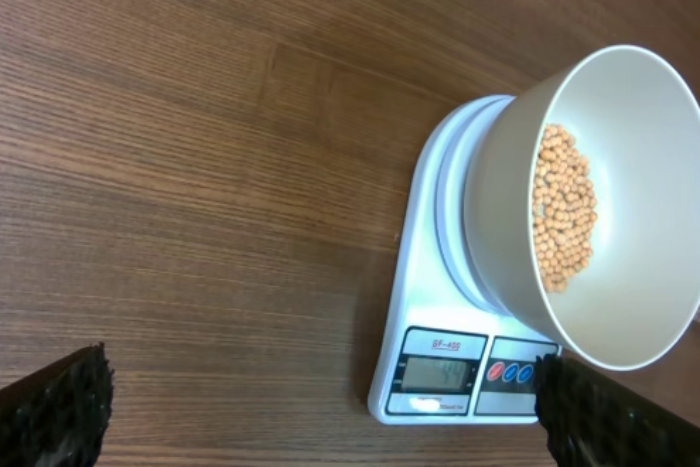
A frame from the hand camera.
### How far apart are the jaw tips and the scale located at <454, 372>?
approx. 0.216 m

### hmm, the bowl located at <621, 99>... left of my hand or right?
right

### Looking at this wrist-camera photo, should the end effector go up or down to be pointed right at the bowl located at <621, 99>?
up

